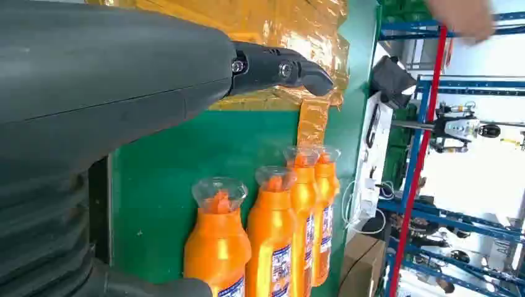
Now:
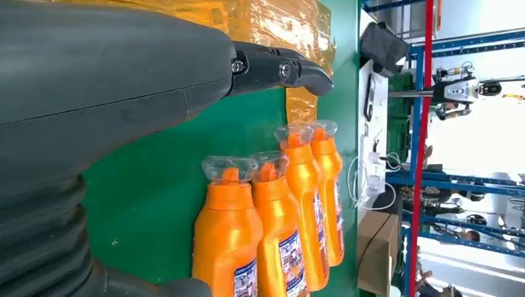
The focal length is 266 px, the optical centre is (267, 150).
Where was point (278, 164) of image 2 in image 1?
[285, 178]
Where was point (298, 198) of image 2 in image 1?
[295, 215]
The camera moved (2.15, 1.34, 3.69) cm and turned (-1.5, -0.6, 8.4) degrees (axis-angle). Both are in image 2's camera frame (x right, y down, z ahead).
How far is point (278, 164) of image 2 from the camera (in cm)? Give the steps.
In image 1: (285, 178)
Lens distortion: small
Corrected for the turn = (285, 178) rotated by (1.5, 0.6, -8.4) degrees = (291, 168)
Shift in x = 291 - 278 = 13 px
Pixels from centre = 291 - 267 = 24 px
Depth = (focal length * move right - pixels from centre * move ahead) / shift = (266 * 2.15 - 24 * 3.69) / 13 = (571.9 - 88.56) / 13 = 483.34 / 13 = 37.2 cm
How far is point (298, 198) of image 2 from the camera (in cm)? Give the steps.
In image 1: (295, 215)
Lens distortion: small
Corrected for the turn = (295, 215) rotated by (1.5, 0.6, -8.4) degrees = (306, 203)
Shift in x = 306 - 298 = 8 px, too small to triangulate
Estimated depth ≈ 40.8 cm
